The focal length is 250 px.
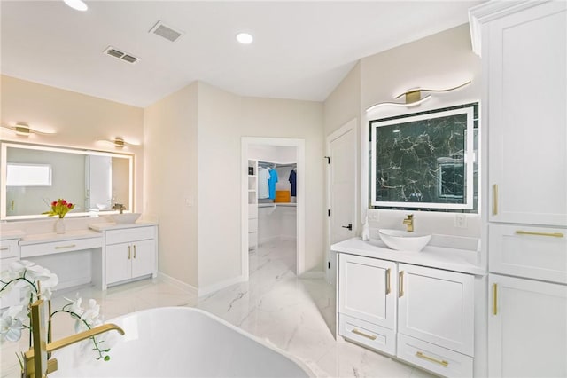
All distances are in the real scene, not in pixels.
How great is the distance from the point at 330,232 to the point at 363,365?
5.82 feet

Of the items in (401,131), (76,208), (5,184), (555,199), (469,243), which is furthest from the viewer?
(76,208)

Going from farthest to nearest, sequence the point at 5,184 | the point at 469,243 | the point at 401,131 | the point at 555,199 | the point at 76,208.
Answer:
1. the point at 76,208
2. the point at 5,184
3. the point at 401,131
4. the point at 469,243
5. the point at 555,199

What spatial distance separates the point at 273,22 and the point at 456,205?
84.4 inches

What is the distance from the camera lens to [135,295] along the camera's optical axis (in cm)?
319

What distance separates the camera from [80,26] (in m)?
2.14

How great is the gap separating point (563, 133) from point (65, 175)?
494 cm

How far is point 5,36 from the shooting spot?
227 centimetres

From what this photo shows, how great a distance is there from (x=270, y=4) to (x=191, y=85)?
1.79 m

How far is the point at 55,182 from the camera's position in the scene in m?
3.33

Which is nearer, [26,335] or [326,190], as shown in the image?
[26,335]

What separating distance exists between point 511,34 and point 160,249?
436 cm

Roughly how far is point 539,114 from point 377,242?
1423 mm

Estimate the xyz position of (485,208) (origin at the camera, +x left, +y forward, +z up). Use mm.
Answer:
(-1303, 1627, -123)

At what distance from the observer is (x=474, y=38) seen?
1.85 m

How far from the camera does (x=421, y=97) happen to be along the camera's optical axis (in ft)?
7.42

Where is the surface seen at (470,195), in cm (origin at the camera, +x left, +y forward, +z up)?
(-150, 202, -5)

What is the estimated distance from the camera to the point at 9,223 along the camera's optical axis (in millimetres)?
2982

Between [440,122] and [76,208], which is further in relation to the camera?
[76,208]

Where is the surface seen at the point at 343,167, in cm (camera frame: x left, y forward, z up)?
(-76, 319, 28)

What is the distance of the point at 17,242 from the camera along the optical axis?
8.74 ft

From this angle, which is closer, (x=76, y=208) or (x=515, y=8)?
(x=515, y=8)

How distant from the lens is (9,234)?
104 inches
